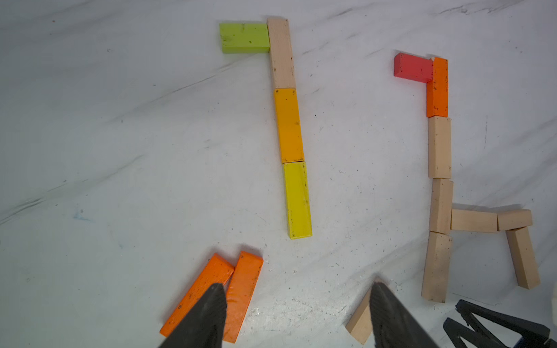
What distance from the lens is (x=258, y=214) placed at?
0.958 feet

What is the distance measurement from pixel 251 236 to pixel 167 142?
14.5 centimetres

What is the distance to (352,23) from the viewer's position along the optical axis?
1.061 feet

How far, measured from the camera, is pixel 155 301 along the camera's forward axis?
26.9cm

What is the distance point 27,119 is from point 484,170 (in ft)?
2.009

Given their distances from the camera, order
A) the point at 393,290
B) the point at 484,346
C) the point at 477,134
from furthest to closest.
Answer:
the point at 477,134 → the point at 393,290 → the point at 484,346

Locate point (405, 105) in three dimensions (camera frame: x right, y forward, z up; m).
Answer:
(0.196, 0.336, 0.098)

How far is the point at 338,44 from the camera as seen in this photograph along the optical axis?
0.319m

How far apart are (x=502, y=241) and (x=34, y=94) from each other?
65.9 centimetres

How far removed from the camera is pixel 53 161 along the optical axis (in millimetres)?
256

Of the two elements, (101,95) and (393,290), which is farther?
(393,290)

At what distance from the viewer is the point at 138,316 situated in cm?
26.6

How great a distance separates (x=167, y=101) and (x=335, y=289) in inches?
12.06

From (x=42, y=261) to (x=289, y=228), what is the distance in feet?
0.841

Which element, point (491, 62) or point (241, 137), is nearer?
point (241, 137)

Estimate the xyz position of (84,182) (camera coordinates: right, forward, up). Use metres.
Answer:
(-0.206, 0.260, -0.008)

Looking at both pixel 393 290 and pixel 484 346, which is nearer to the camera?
pixel 484 346

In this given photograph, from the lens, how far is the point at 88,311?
0.258 meters

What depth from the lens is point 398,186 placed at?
32.9 centimetres

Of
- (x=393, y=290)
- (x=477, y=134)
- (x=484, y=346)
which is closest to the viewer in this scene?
(x=484, y=346)

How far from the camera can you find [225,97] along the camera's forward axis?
0.946ft

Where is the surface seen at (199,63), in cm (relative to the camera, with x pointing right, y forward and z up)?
(-9.6, 28.4, 12.8)

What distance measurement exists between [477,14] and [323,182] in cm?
40.3
